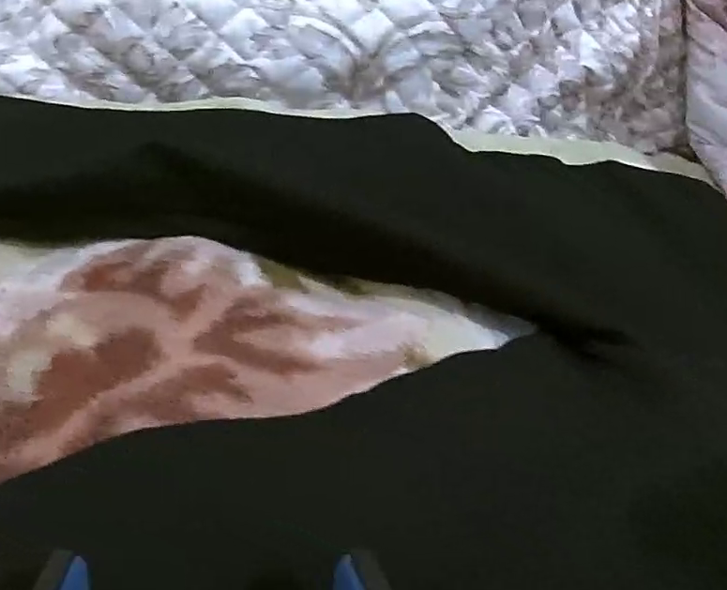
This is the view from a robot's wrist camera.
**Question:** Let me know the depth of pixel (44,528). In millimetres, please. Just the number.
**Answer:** 120

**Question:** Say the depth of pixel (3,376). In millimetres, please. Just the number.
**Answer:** 174

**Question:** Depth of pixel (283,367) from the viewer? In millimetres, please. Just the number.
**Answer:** 198

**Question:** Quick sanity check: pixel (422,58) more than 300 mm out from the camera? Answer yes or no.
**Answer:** Yes

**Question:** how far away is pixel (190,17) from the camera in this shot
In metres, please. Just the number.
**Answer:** 0.368

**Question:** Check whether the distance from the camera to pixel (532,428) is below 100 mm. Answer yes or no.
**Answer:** No

